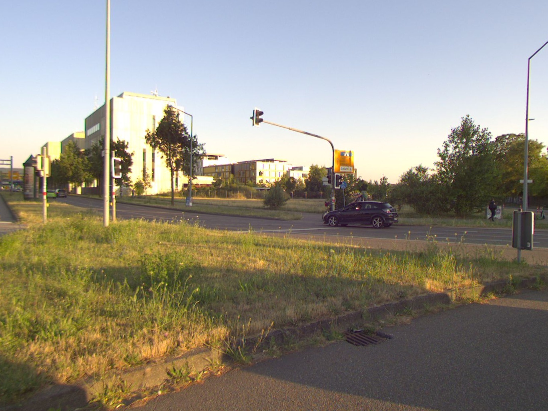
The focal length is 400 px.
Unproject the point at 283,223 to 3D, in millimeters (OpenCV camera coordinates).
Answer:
(572, 982, 23253)

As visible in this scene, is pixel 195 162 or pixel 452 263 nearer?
pixel 452 263

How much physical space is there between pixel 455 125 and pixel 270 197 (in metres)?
18.3

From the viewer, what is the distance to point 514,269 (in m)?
7.18

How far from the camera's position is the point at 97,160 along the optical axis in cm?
6844

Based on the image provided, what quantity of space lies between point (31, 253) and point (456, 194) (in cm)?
2926

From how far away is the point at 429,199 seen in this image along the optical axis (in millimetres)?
31759

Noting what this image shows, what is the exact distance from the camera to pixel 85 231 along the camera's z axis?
12.7 m

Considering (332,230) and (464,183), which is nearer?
(332,230)

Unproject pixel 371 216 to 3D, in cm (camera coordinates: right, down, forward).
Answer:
(523, 57, 2112)

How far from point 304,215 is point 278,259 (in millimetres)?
22509

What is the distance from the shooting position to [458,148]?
31329 millimetres

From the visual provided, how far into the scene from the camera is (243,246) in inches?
366

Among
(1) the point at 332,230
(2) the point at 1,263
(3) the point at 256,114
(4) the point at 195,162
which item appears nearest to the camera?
(2) the point at 1,263

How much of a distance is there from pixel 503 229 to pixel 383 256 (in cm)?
1481

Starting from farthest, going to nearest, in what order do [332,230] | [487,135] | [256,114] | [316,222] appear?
[487,135]
[316,222]
[256,114]
[332,230]

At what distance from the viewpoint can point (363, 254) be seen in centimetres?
855

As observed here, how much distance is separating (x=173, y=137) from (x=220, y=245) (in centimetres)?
3734

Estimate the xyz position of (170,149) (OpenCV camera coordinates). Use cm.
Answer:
(-1175, -611, 4532)

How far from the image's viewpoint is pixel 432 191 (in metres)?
31.6

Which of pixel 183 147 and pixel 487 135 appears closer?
pixel 487 135

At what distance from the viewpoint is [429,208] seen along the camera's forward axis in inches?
1253

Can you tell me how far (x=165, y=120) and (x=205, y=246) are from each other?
3534cm
